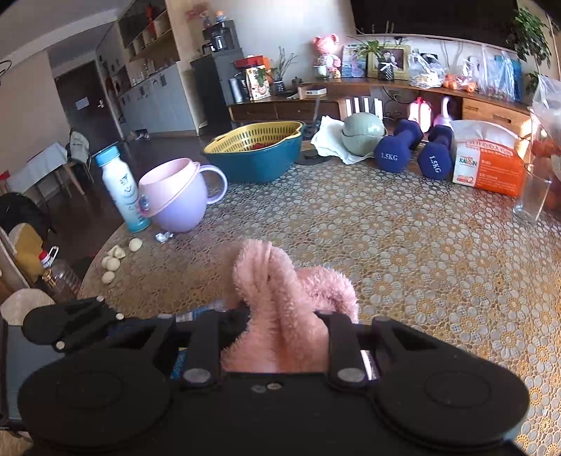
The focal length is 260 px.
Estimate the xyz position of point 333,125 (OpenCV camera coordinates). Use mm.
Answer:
(122, -244, 511)

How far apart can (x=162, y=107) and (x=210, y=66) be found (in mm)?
1316

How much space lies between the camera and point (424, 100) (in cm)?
127.2

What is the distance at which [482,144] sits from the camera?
296mm

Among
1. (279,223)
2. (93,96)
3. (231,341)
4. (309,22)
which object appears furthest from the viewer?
(93,96)

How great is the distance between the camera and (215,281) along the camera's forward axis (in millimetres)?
296

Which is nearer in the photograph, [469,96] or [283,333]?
[283,333]

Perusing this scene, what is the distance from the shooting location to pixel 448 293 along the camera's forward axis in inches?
8.50

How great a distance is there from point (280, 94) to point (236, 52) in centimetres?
72.0

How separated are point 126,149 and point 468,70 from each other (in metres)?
4.33

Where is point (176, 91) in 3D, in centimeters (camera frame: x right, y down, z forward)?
(-118.0, -175.5, 257.4)

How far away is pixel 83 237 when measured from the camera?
5.403 ft

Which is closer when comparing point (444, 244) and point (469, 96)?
point (444, 244)

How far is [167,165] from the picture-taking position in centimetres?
37.7

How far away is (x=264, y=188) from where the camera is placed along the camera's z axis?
17.63 inches

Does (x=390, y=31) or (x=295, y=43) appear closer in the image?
(x=390, y=31)

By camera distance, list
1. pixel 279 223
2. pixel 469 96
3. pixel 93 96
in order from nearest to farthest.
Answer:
1. pixel 279 223
2. pixel 469 96
3. pixel 93 96

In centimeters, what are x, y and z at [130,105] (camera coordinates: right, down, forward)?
(-248.2, -228.2, 352.3)

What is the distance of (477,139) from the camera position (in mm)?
304

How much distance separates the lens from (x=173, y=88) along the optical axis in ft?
8.49

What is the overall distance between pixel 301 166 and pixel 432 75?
1.25 meters

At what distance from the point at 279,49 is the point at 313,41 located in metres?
0.37

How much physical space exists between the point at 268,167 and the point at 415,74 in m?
1.38
